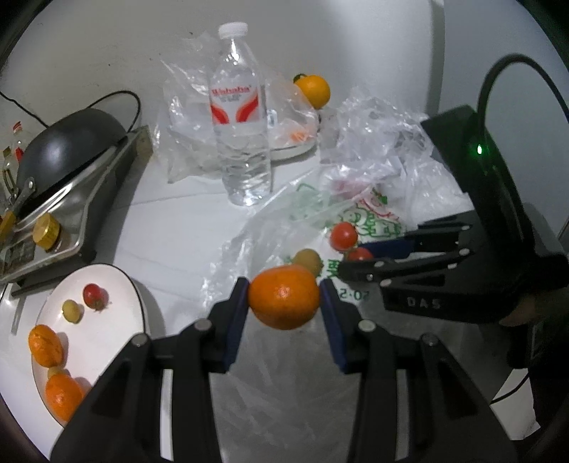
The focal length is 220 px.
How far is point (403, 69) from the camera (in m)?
0.518
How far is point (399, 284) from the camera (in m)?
0.107
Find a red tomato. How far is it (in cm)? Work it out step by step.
Pixel: (344, 235)
Edge pixels: (329, 241), (356, 232)
Size in pixels = sqrt((356 - 329)^2 + (241 - 232)^2) = 28 px
Physical size: about 2.8 cm
Distance = focal length * physical size / size in pixels = 220 * 2.8 / 28 = 22.0 cm
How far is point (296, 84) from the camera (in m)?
0.435
